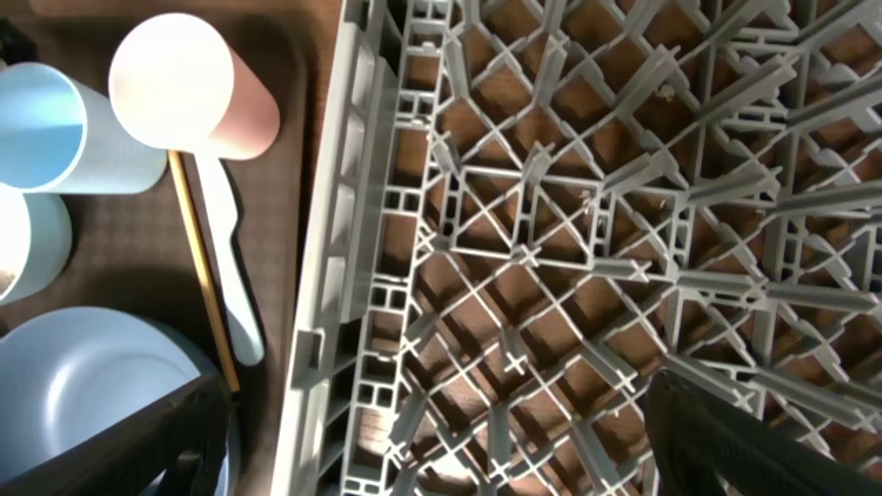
Is the gap between the fingertips and the dark brown serving tray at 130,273 smaller than 80cm? True or false? True.
Give the lateral move that would center the gripper on the light-blue cup at 44,146. Best guess: 26.1cm left.
What is the projected distance from the fingertips to the light-blue cup at 44,146 along the approach direction? Approx. 22.0cm.
